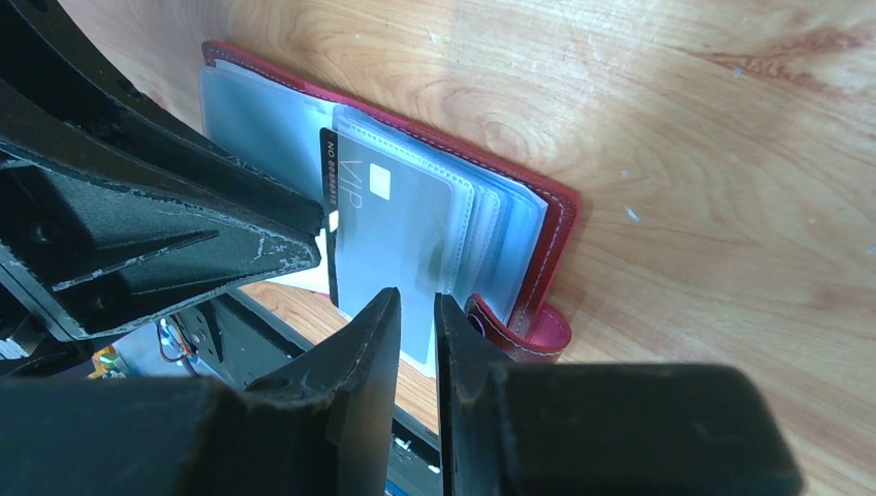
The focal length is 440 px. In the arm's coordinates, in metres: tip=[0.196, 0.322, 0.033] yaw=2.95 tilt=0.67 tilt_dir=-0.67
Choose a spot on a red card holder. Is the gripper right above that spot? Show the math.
Red card holder: at (533, 338)
Going straight down, the gripper lands at: (424, 291)
Gap right in the image ≈ 0.039 m
Gap up in the image ≈ -0.005 m
Image right, in the arm's axes = (cos(yaw), sin(yaw)) = (cos(2.95), sin(2.95)) = (-0.982, 0.190)
Image up, in the arm's axes = (-sin(yaw), cos(yaw)) = (-0.190, -0.982)
Move = gap right × image right + gap up × image up = 0.039 × (-0.982, 0.190) + (-0.005) × (-0.190, -0.982) = (-0.037, 0.012) m
New position = tip + move = (0.196, 0.322) + (-0.037, 0.012) = (0.159, 0.334) m
Distance to move = √((-0.037)² + 0.012²) = 0.039 m
Lined up (within 0.02 m)? 0.039 ≥ 0.02, so no
